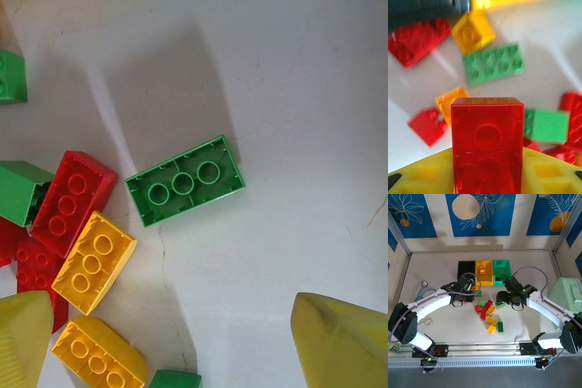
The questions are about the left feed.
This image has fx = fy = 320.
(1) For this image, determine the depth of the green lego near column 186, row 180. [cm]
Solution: Roughly 18.6cm.
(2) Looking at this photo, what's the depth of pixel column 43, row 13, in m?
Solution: Roughly 0.211m.
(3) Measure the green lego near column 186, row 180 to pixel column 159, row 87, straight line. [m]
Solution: Roughly 0.063m.
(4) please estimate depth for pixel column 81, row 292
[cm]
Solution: Roughly 20.1cm.
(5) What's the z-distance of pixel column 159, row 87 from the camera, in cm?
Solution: Roughly 20.1cm.
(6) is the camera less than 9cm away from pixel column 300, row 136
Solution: No.
